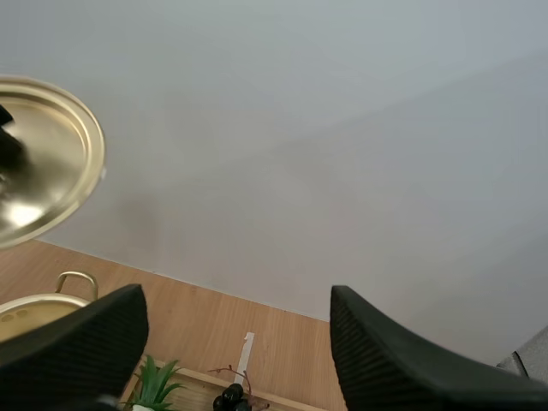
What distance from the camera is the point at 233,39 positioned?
323mm

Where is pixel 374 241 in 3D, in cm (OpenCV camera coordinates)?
(13.1, 4.3, 44.3)

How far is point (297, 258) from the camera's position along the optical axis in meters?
0.48

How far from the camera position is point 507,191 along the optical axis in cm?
37.1

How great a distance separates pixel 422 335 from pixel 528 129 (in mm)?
359

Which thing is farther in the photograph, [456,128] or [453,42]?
[456,128]

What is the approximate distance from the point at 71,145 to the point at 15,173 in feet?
0.15

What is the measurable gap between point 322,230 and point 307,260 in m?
0.06

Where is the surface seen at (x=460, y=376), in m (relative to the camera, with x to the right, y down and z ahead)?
(0.032, 0.029, 0.058)

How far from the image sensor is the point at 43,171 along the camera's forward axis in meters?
0.27

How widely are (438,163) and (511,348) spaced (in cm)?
37.6

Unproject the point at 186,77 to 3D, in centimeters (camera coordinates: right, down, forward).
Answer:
(-9.6, -14.1, 35.3)

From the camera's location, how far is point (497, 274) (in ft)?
1.45

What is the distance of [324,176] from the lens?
15.63 inches

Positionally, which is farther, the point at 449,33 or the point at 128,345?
the point at 449,33

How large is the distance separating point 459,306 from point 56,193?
0.53 metres

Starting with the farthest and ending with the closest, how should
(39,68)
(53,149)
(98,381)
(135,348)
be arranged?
(39,68) > (53,149) > (135,348) > (98,381)

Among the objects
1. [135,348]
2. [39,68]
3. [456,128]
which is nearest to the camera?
[135,348]

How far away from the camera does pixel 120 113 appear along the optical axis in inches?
15.44

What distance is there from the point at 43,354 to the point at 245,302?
0.51 metres

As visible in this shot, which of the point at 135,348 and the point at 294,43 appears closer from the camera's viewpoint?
the point at 135,348

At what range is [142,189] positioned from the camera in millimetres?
457

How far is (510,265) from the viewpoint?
43.1cm
